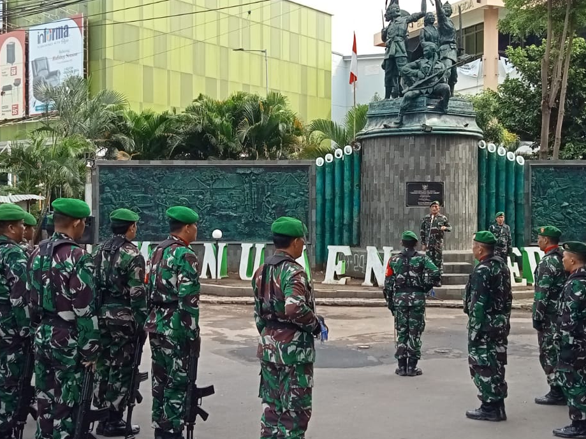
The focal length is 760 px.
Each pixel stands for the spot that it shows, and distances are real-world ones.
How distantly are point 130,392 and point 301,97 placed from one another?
133 ft

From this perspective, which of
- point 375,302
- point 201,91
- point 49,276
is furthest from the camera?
point 201,91

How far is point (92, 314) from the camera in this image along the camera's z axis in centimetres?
483

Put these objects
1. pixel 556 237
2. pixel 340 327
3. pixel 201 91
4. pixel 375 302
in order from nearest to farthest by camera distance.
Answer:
pixel 556 237 < pixel 340 327 < pixel 375 302 < pixel 201 91

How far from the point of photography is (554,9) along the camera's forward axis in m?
21.4

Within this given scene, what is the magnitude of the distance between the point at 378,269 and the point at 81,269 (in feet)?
34.2

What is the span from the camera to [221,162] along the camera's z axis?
1615 cm

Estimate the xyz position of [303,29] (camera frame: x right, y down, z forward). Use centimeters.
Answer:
(65, -1144, 4572)

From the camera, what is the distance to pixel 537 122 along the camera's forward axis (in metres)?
23.4

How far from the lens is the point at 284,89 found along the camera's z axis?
44071mm

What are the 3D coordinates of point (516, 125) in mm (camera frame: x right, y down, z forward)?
(6925, -2912, 23689)

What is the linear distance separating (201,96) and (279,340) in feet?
68.0

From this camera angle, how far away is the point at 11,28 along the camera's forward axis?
3959 cm

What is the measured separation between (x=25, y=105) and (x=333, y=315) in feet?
100

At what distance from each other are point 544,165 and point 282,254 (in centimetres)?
1228

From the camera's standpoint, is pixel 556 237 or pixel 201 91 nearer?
pixel 556 237

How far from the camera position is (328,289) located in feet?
47.9

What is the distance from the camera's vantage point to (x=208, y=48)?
3994cm

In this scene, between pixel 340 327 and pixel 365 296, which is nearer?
pixel 340 327

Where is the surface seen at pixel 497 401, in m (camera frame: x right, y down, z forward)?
(1.74, 1.55, 6.52)

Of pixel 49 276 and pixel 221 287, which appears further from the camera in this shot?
pixel 221 287

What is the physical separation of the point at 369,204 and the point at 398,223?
32.2 inches

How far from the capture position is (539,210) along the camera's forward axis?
15791 millimetres
